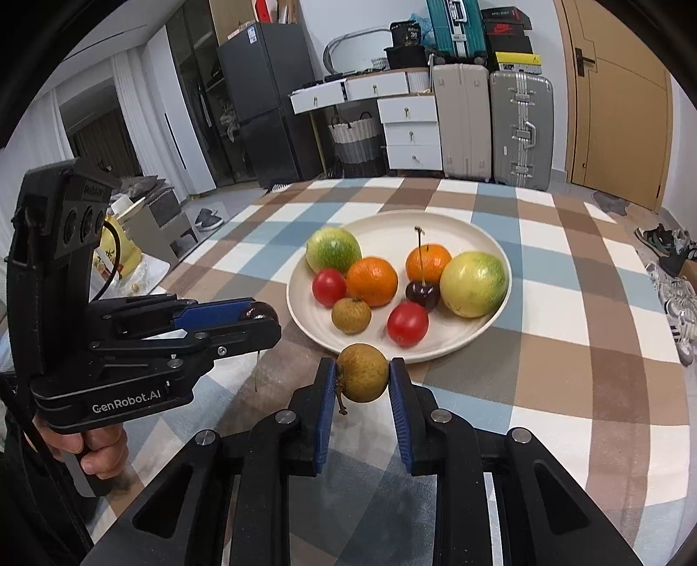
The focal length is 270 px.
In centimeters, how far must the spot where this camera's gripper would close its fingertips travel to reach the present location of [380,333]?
8.2

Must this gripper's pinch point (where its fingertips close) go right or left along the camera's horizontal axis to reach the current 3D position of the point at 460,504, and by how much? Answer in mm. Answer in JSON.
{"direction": "right", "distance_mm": 20}

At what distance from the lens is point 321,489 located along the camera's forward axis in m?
0.136

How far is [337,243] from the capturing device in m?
0.238

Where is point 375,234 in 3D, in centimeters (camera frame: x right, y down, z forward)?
(1.6, -7.7, 30.5)

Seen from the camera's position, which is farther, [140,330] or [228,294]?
[228,294]

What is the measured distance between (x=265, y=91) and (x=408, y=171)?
4.919ft

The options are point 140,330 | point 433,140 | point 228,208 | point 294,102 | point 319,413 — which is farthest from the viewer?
point 228,208

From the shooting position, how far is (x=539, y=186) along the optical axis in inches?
51.97

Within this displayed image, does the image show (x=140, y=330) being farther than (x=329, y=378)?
Yes

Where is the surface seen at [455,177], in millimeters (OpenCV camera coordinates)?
(646, -851, 1622)

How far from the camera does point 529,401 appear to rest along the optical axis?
0.149 metres

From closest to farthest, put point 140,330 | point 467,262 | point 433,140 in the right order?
point 140,330, point 467,262, point 433,140

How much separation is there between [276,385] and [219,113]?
3.474 meters

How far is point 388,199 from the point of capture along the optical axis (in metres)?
0.400

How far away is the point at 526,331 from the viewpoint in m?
0.189

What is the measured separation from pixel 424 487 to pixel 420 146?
6.253 feet

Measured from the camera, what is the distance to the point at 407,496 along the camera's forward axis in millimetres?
125

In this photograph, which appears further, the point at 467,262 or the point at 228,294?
the point at 228,294

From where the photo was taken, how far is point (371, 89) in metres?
1.403

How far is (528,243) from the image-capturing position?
10.42 inches

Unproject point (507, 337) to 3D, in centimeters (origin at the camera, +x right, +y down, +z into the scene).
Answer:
(11.6, 2.8, 19.0)

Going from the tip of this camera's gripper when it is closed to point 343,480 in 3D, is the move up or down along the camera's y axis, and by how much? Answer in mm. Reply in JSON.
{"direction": "down", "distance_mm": 74}

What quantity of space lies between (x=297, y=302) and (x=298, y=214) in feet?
0.829

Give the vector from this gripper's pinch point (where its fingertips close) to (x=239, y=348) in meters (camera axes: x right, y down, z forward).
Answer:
(-0.067, -0.011, 0.003)

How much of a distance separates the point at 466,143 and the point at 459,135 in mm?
73

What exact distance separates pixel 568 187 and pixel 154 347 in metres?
2.576
